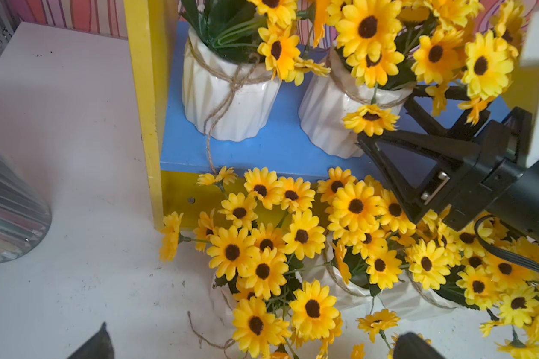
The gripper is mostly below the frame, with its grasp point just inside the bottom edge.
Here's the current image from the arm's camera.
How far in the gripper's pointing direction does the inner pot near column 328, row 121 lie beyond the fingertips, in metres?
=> The along-axis distance from the fingertips to the inner pot near column 328, row 121 works out to 0.207 metres.
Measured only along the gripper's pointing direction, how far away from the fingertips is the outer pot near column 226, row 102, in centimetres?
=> Along the gripper's pointing direction, the outer pot near column 226, row 102 lies ahead of the fingertips by 17.8 centimetres.
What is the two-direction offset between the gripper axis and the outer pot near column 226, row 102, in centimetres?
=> The alignment correction needed for the outer pot near column 226, row 102 in gripper coordinates is 2.1 centimetres to the left and 3.9 centimetres up.
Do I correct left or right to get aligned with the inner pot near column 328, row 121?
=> With respect to the fingers, the inner pot near column 328, row 121 is located on the right.
